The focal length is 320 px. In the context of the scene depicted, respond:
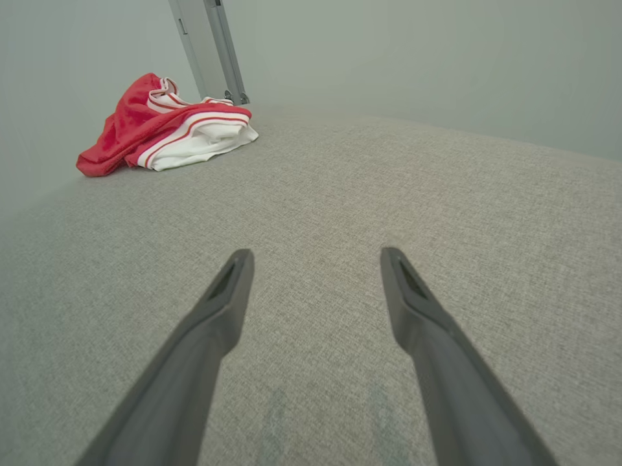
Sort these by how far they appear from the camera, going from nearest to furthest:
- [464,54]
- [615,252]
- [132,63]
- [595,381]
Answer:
[595,381] → [615,252] → [464,54] → [132,63]

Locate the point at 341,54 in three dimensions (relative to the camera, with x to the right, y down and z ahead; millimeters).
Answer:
(70, -411, 726)

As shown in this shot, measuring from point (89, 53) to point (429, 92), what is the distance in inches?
28.50

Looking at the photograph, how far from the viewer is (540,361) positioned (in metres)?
0.152

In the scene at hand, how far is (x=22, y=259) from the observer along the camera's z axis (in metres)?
0.294

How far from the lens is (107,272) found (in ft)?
0.837

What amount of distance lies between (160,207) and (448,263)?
262 mm

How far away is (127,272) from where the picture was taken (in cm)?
25.0

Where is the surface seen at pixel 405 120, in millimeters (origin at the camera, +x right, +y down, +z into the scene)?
(214, -255, 718)

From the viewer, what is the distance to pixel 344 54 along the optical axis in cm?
72.2

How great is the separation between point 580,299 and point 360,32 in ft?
2.229

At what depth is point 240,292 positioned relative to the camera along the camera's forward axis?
0.091m

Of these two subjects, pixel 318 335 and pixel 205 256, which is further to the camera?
pixel 205 256

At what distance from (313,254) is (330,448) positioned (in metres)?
0.119

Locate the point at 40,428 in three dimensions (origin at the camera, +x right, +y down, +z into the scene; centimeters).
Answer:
(-16.2, 11.8, 18.1)

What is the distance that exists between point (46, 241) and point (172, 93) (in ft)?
0.791

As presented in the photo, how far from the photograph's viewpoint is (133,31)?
71.4cm

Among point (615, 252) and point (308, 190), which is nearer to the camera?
point (615, 252)

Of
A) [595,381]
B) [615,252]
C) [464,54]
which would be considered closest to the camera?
[595,381]

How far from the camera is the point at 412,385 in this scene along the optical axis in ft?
0.505

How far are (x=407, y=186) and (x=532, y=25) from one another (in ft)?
1.486

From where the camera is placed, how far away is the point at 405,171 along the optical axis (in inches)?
11.50

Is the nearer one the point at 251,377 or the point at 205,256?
the point at 251,377
